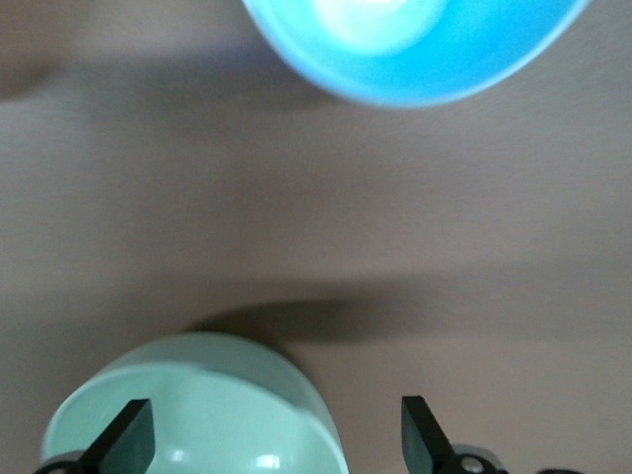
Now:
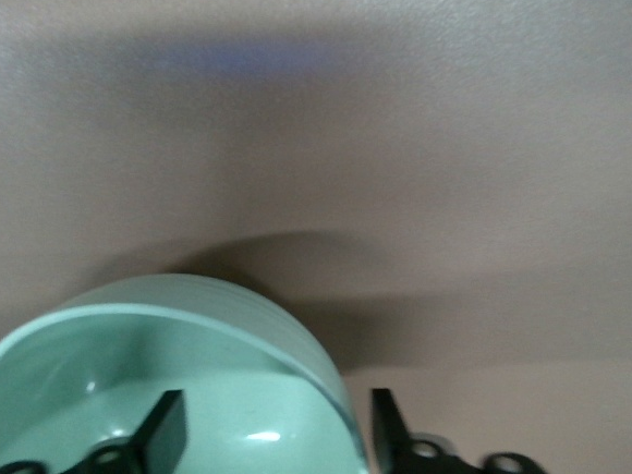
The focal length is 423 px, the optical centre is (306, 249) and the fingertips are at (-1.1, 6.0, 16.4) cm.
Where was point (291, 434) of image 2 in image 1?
[288, 458]
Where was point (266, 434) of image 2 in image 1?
[267, 459]
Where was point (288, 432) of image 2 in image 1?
[286, 456]
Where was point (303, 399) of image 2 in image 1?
[299, 431]
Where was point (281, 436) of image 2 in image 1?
[280, 461]
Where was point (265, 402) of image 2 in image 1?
[267, 434]
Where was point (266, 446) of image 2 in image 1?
[267, 469]
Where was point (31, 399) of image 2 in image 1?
[88, 433]
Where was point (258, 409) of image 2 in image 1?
[261, 439]
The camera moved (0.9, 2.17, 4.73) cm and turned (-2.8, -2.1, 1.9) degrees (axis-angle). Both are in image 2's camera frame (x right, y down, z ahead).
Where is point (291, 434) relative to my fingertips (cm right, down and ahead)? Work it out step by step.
Same point in image 1: (288, 458)
Lens distortion: small
Without the rotation = (288, 458) rotated by (2.8, 2.1, -1.9) degrees = (310, 433)
Parallax in x = 310 − 291 = 19 px
Pixels from centre = 310 − 306 = 4 px
Depth = (focal length × move right − pixels from centre × move ahead) ÷ parallax = (423 × 0.9 − 4 × 4.73) ÷ 19 = (380.7 − 18.92) ÷ 19 = 361.78 ÷ 19 = 19.0 cm
Right of the camera = (x − centre x) × depth ÷ focal length = (291 − 306) × 19.0 ÷ 423 = -0.7 cm
Down from the camera = (y − centre y) × depth ÷ focal length = (434 − 249) × 19.0 ÷ 423 = 8.3 cm
From the fingertips = (right, down, depth) − fingertips = (-0.7, 8.3, 19.0) − (-1.1, 6.0, 16.4) = (0.4, 2.3, 2.6) cm
If I closed now, would that point be between the fingertips? no
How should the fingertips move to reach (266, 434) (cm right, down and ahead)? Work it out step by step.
Same point in image 1: (267, 459)
Lens distortion: small
Without the rotation = (267, 459) rotated by (2.8, 2.1, -1.9) degrees = (290, 434)
Parallax in x = 290 − 266 = 24 px
Pixels from centre = 290 − 306 = -16 px
Depth = (focal length × move right − pixels from centre × move ahead) ÷ parallax = (423 × 0.9 − (-16) × 4.73) ÷ 24 = (380.7 − (-75.68)) ÷ 24 = 456.38 ÷ 24 = 19.0 cm
Right of the camera = (x − centre x) × depth ÷ focal length = (266 − 306) × 19.0 ÷ 423 = -1.8 cm
Down from the camera = (y − centre y) × depth ÷ focal length = (434 − 249) × 19.0 ÷ 423 = 8.3 cm
From the fingertips = (right, down, depth) − fingertips = (-1.8, 8.3, 19.0) − (-1.1, 6.0, 16.4) = (-0.7, 2.3, 2.6) cm
If I closed now, would that point be between the fingertips? no
